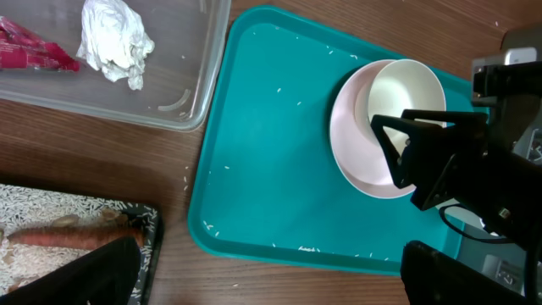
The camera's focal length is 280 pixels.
Q: Does reaching the white tissue near x=117, y=45 mean moving the hand left or right?
A: My answer: left.
Q: Left or right: where is the red wrapper near x=27, y=53 relative to the jaws?
A: Hmm, left.
Q: Would the gripper still be short of the red wrapper near x=27, y=53 after advancing 12 centimeters in the direction it points? Answer yes or no.
A: Yes
Q: Along the approach axis only, how far from the fingertips to the white tissue near x=117, y=45?
A: Around 20.4 centimeters forward.
Q: Looking through the wrist camera, do I go up or down to face the white tissue near x=117, y=45 head-on?
A: Move up in the image.
